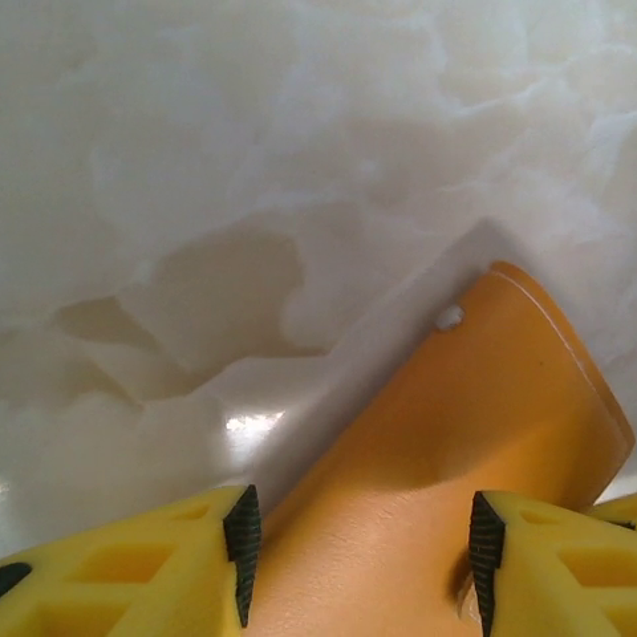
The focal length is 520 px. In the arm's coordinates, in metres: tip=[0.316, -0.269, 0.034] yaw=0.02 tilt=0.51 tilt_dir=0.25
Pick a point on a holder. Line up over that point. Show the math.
Holder: pixel (477, 413)
Spot straight below the gripper: (348, 491)
Gap right in the image ≈ 0.027 m
Gap up in the image ≈ 0.010 m
Image right, in the arm's axes = (cos(yaw), sin(yaw)) = (cos(0.02), sin(0.02)) = (1.000, 0.020)
Image up, in the arm's axes = (-sin(yaw), cos(yaw)) = (-0.020, 1.000)
Move = gap right × image right + gap up × image up = 0.027 × (1.000, 0.020) + 0.010 × (-0.020, 1.000) = (0.027, 0.011) m
Target = tip + move = (0.316, -0.269) + (0.027, 0.011) = (0.343, -0.258) m
Length of the move = √(0.027² + 0.011²) = 0.029 m
Lined up already (within 0.02 m)? 0.029 ≥ 0.02, so no
